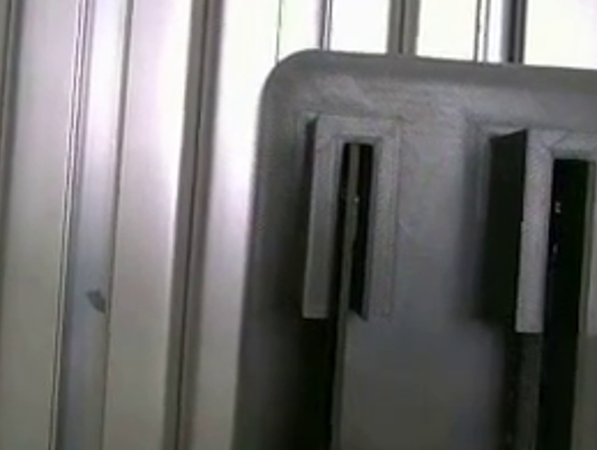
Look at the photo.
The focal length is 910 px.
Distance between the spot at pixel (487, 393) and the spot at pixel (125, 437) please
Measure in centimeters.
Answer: Best guess: 7.3 centimeters.
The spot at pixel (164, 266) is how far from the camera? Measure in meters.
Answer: Roughly 0.184 meters from the viewpoint.
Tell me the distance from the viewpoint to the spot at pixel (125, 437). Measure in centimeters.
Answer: About 18.4 centimeters.
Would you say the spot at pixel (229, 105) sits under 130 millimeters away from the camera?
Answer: No
